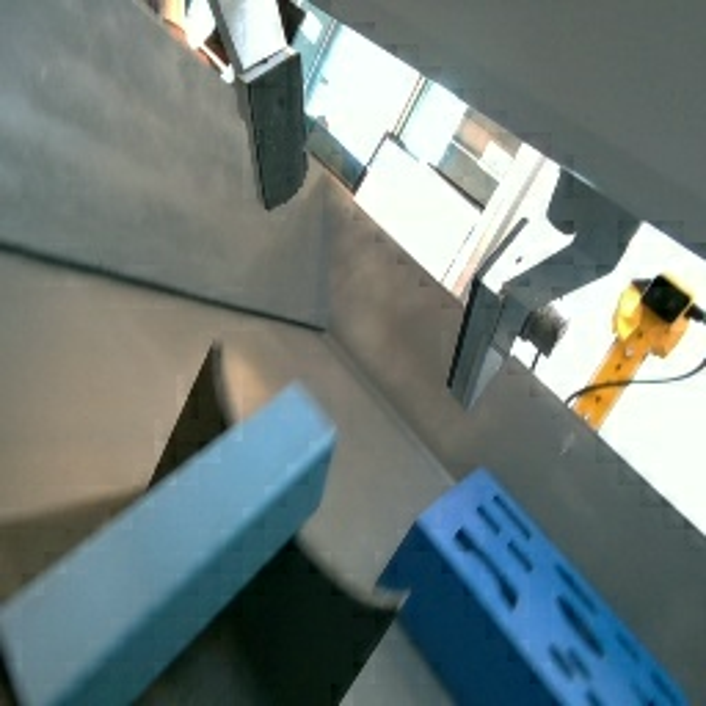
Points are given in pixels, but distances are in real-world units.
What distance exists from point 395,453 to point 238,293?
0.23m

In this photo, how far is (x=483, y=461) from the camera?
0.55 metres

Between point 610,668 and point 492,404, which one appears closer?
point 610,668

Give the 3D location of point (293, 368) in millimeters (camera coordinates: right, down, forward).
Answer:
(-57, 13, 478)

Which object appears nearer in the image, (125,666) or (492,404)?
(125,666)

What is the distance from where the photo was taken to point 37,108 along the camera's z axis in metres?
0.31

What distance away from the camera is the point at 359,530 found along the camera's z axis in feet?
1.09

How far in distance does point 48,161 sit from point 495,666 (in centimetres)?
39.8

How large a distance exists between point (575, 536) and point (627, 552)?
54mm

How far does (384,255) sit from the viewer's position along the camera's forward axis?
25.57 inches

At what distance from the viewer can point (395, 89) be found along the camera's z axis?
3881 mm

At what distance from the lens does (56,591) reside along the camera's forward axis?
0.11 m

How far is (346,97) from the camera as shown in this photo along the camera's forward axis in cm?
406.3

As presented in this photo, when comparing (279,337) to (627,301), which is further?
(627,301)

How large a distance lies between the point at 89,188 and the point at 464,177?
12.086 feet

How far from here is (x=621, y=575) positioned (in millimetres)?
484

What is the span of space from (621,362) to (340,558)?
0.46 meters

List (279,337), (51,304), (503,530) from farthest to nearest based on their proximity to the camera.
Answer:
(279,337)
(503,530)
(51,304)

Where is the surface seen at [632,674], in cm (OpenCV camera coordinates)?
(23.0, 19.3, 34.1)

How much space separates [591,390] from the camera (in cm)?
56.8

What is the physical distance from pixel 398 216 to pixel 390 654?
90.52 inches

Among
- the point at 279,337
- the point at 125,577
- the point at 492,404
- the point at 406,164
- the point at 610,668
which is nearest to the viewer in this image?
the point at 125,577

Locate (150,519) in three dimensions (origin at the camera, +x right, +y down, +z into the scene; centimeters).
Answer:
(-5.8, 3.7, 12.8)
